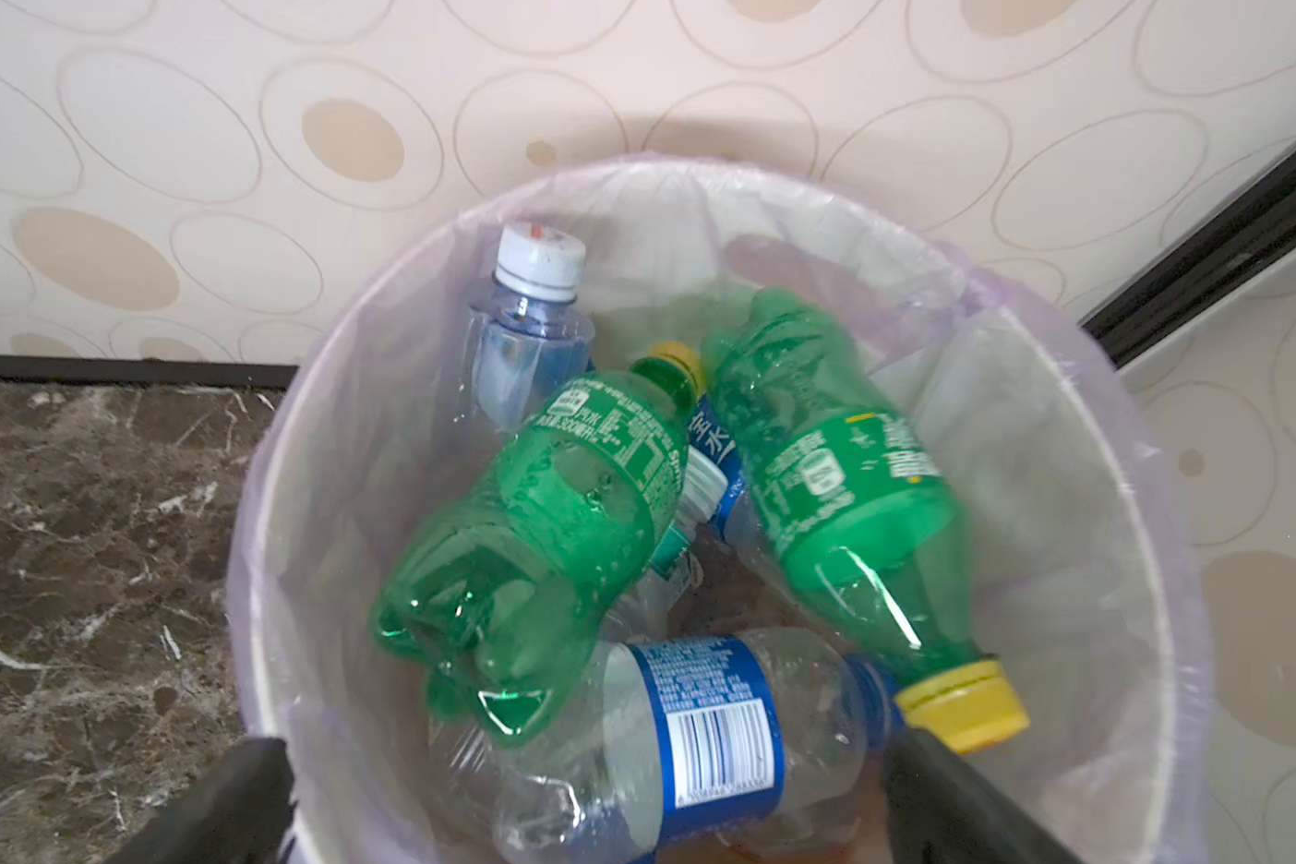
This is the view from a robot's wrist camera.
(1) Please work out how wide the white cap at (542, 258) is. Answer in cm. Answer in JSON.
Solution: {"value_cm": 3.3}
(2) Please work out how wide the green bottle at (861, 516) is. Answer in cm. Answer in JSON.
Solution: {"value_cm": 5.5}
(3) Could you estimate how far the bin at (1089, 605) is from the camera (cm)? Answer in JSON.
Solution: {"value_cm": 19.0}
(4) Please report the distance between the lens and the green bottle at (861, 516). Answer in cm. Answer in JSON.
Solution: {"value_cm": 19.1}
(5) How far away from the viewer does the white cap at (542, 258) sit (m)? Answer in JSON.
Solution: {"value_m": 0.239}
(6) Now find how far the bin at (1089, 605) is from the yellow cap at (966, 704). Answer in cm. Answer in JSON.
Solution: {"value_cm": 5.8}
